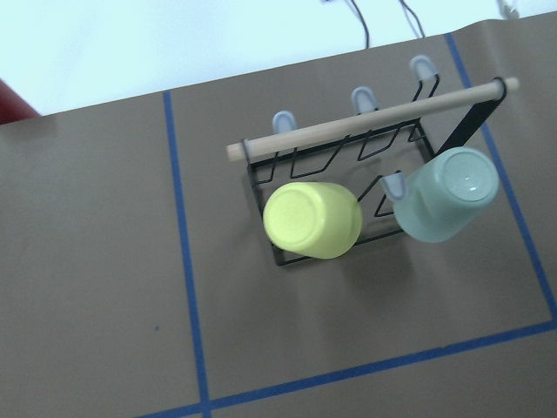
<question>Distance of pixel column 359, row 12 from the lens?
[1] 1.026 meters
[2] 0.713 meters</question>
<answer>2</answer>
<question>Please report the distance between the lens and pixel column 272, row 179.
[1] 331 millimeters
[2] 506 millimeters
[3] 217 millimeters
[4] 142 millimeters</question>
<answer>2</answer>
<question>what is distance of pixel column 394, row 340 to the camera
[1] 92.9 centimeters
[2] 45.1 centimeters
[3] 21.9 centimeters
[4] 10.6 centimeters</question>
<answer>2</answer>
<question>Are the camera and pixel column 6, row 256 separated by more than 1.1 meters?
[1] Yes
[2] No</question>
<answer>2</answer>
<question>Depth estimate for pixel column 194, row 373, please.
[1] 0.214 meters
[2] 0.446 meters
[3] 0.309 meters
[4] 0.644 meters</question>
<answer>2</answer>
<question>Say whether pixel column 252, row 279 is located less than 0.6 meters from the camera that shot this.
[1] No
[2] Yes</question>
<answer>2</answer>
